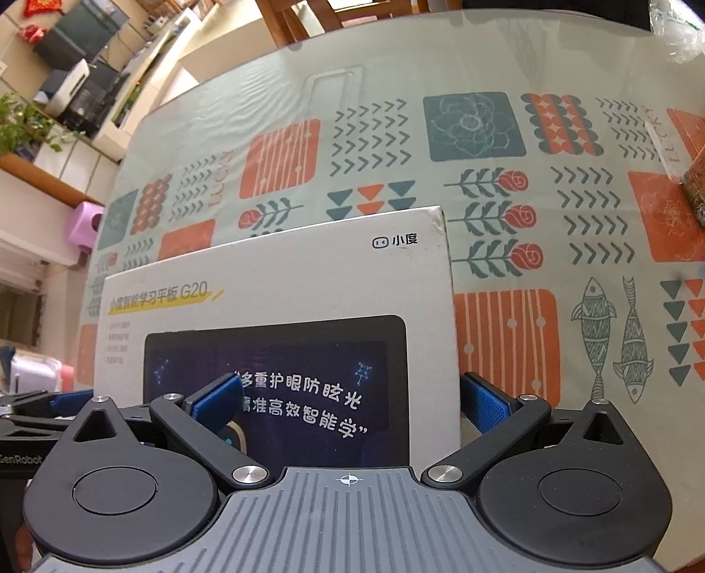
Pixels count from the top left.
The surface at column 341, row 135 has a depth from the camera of 33.9 cm.
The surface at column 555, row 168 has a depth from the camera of 25.3 cm.
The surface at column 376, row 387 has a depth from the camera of 11.6 cm.
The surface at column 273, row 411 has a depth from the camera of 12.6 cm.
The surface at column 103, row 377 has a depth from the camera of 16.8 cm.
